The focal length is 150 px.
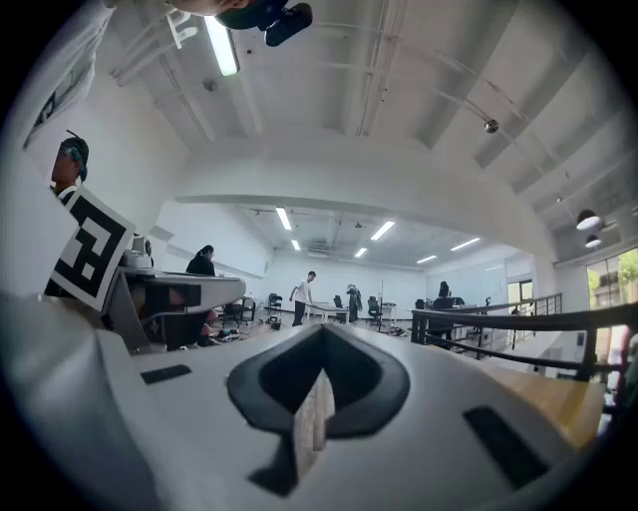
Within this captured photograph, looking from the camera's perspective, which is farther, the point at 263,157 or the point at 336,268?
the point at 336,268

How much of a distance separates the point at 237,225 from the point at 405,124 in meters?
4.229

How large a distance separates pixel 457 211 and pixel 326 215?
3070 millimetres

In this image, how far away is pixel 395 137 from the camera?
1.948 m

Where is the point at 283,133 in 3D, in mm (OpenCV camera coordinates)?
(-617, -1773, 1900)

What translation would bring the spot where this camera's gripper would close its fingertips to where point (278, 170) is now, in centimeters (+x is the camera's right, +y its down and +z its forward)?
(-57.7, -107.9, 163.8)

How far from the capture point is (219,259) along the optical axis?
310.0 cm

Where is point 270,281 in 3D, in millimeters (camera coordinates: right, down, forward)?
(-1972, 1141, 5287)

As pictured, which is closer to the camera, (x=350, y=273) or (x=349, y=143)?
(x=349, y=143)

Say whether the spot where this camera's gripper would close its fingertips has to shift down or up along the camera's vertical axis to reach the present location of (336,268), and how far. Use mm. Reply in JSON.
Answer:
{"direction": "down", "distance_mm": 619}

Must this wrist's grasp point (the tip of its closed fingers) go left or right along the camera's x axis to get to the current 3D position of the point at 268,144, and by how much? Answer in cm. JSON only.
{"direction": "left", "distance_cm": 80.2}

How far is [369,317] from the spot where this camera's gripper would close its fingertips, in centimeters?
619.5

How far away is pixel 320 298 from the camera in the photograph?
5293 mm

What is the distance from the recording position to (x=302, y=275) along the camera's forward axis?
18.132ft

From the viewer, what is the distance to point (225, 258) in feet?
10.838

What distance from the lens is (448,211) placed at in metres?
1.719

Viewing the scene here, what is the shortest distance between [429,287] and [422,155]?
4.990 meters

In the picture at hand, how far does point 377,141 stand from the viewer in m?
1.907

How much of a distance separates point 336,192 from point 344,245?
4.035m

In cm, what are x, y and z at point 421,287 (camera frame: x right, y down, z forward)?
(385.7, 148.4, 534.2)

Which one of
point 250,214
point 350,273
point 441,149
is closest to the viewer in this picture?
point 441,149

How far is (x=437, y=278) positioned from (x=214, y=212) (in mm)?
7109

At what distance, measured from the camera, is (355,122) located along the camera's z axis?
1.723m

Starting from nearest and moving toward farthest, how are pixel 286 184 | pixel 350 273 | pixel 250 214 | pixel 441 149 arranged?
pixel 286 184 → pixel 441 149 → pixel 250 214 → pixel 350 273

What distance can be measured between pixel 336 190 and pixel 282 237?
401.2 centimetres

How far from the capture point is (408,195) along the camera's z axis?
172.6cm

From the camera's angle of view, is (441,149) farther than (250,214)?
No
